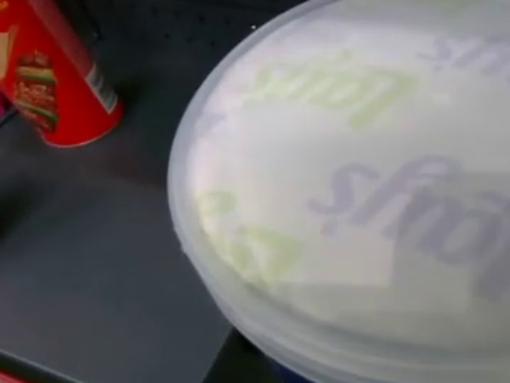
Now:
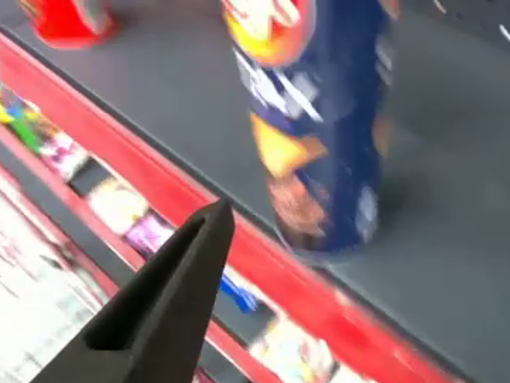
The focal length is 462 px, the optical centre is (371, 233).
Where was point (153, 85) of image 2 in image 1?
[106, 330]
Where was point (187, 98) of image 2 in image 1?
[162, 336]
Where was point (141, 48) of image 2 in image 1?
[67, 271]
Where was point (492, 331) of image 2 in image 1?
out of view
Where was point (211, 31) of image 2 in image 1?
[150, 211]
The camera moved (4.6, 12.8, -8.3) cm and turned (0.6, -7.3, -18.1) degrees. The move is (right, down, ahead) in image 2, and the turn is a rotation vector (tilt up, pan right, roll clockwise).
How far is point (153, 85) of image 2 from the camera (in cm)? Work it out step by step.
In image 1: (106, 330)
Lens distortion: small
Without the rotation = (106, 330) rotated by (-0.6, 7.3, 18.1) degrees = (162, 256)
Disparity in y = 256 - 85 = 171 px
Pixels from centre = 256 - 233 = 23 px
Depth = (focal length × move down - pixels from centre × move ahead) / disparity = (462 × 12.8 - 23 × (-8.3)) / 171 = (5913.6 - (-190.9)) / 171 = 6104.5 / 171 = 35.7 cm
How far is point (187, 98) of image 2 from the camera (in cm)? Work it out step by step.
In image 1: (162, 336)
Lens distortion: small
Without the rotation = (162, 336) rotated by (-0.6, 7.3, 18.1) degrees = (207, 278)
Disparity in y = 278 - 98 = 180 px
Pixels from centre = 278 - 233 = 45 px
Depth = (focal length × move down - pixels from centre × move ahead) / disparity = (462 × 12.8 - 45 × (-8.3)) / 180 = (5913.6 - (-373.5)) / 180 = 6287.1 / 180 = 34.9 cm
